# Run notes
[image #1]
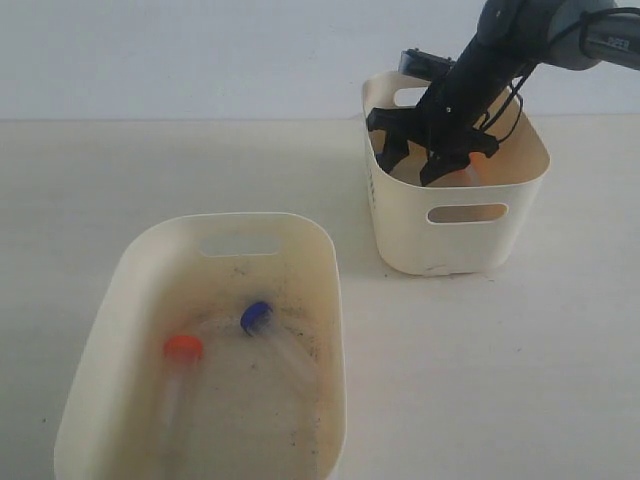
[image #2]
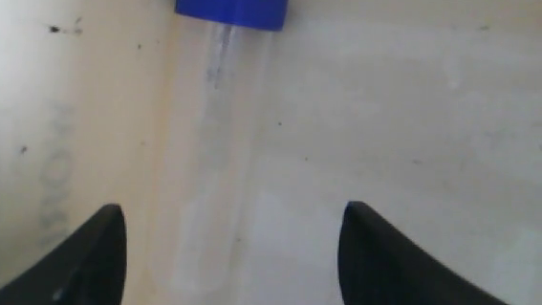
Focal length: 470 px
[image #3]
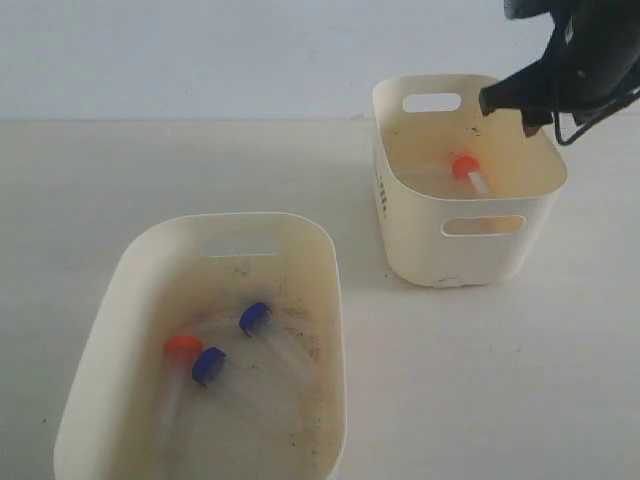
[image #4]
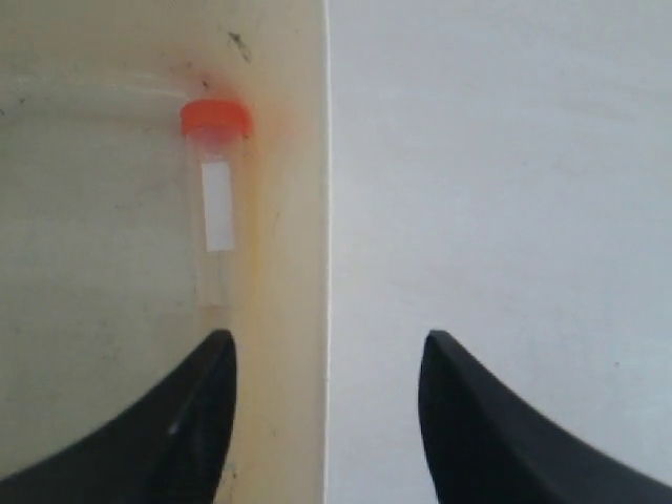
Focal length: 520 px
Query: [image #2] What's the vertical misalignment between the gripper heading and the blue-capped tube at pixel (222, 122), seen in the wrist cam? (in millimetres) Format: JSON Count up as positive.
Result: {"up_mm": 10}
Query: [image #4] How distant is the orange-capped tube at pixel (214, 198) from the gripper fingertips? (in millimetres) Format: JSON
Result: {"estimate_mm": 188}
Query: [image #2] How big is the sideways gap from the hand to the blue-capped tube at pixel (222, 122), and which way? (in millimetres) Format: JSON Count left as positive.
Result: {"left_mm": 3}
